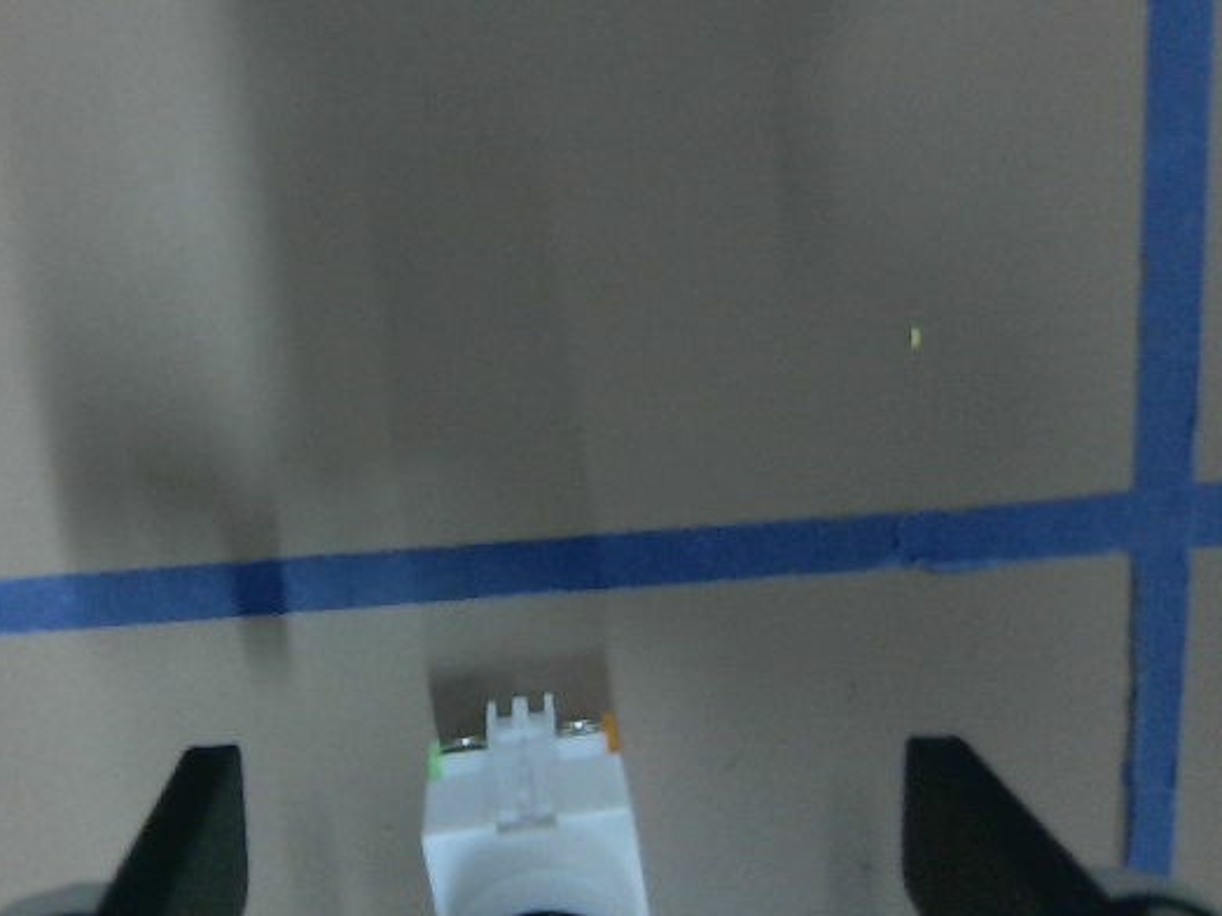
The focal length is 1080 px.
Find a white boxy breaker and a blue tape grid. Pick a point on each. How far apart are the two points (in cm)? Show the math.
White boxy breaker: pixel (529, 823), depth ≈ 15.8 cm
Blue tape grid: pixel (1167, 515), depth ≈ 17.7 cm
Difference in the image plane ≈ 11.4 cm
Depth difference = 17.7 - 15.8 = 1.9 cm
Straight-line distance = sqrt(difference in the image plane^2 + depth difference^2) = sqrt(11.4^2 + 1.9^2) = 11.6 cm
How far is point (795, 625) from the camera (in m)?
0.181
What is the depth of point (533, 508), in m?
0.178
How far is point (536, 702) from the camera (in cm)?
18.5
